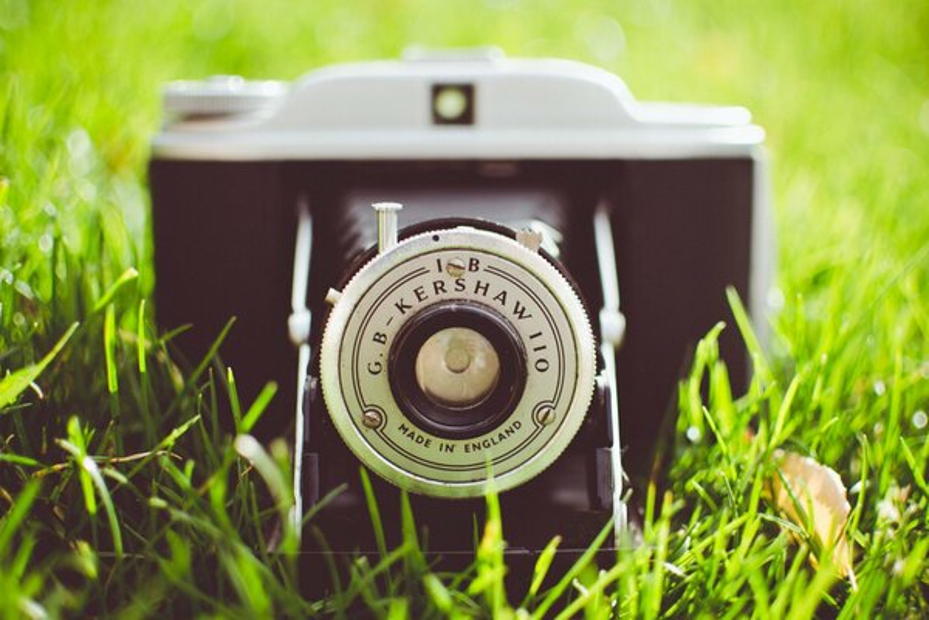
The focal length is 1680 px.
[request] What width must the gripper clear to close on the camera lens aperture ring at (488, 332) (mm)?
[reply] Looks like 55 mm.
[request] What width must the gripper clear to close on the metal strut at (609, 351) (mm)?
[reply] Looks like 5 mm.
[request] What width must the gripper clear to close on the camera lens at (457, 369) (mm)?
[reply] Looks like 27 mm.
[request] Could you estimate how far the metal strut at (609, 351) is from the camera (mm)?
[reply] That's 368 mm.
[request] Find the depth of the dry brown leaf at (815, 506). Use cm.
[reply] It's about 35.4 cm away.
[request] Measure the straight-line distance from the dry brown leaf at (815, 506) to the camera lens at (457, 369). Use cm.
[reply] My estimate is 8.2 cm.
